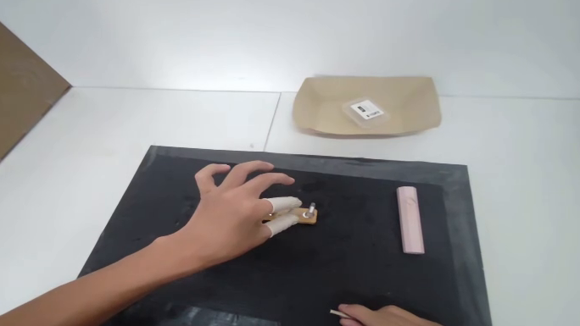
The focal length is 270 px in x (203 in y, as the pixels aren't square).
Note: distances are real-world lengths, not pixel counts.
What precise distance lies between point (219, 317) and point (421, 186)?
0.315 meters

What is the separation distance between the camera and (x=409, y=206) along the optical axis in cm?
31.8

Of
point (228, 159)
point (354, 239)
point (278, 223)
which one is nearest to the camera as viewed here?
point (278, 223)

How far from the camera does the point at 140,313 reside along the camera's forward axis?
0.810ft

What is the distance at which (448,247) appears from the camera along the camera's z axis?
30.2 centimetres

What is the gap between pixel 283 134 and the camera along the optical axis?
1.379ft

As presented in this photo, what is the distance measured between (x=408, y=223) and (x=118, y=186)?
389 millimetres

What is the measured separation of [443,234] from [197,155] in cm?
34.4

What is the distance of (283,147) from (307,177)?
0.244ft

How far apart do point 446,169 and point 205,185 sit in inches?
12.12

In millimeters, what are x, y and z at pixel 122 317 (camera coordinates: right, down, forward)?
(-184, 223, 244)

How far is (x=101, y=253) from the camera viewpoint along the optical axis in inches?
11.56

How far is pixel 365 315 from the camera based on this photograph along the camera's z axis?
0.719 ft

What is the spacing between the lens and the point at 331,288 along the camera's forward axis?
271mm

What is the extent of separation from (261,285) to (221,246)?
0.341 feet

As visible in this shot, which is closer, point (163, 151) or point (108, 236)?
point (108, 236)

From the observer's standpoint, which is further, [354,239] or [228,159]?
[228,159]

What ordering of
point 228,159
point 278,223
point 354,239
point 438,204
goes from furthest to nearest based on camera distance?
point 228,159 > point 438,204 > point 354,239 > point 278,223

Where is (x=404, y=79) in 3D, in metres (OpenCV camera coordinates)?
(0.157, -0.150, 0.429)

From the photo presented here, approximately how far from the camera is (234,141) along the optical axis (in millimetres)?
412

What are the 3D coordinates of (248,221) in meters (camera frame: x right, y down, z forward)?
(-0.036, 0.067, 0.223)

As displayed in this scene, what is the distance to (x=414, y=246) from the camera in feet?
0.945
